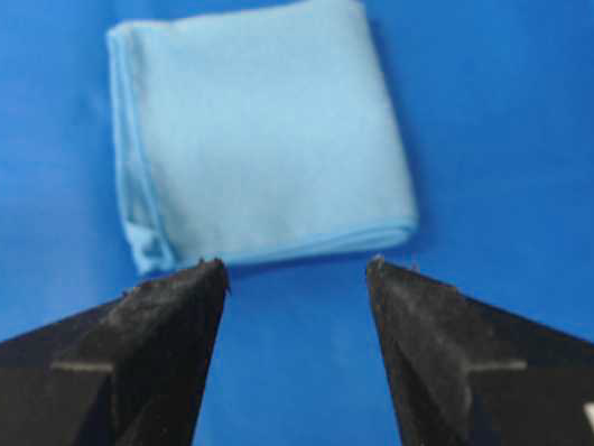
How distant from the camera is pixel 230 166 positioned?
381 mm

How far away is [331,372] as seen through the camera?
1.146 ft

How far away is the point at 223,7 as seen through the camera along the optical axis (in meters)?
0.433

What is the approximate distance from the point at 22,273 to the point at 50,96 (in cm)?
10.4

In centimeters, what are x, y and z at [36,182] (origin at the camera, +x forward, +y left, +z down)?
(39.0, 13.8, -2.2)

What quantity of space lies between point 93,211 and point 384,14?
0.202m

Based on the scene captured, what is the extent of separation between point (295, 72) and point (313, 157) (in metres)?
0.053

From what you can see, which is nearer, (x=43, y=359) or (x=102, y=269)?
(x=43, y=359)

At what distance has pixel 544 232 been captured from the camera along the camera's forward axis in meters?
0.377

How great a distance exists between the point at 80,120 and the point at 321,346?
0.183m

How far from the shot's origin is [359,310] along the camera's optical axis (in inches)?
14.22

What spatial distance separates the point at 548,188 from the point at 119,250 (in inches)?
8.96

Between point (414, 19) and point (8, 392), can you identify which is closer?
point (8, 392)

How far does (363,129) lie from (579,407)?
1.024 ft

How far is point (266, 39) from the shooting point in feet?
1.336

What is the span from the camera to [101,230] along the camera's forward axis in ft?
1.243

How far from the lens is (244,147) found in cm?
38.5

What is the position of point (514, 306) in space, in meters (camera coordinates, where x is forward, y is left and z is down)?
(0.362, -0.109, 0.042)

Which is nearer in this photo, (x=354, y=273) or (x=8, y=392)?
(x=8, y=392)

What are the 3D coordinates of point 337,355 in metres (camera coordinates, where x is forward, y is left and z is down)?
(0.352, -0.020, 0.065)

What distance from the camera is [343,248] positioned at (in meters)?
0.366
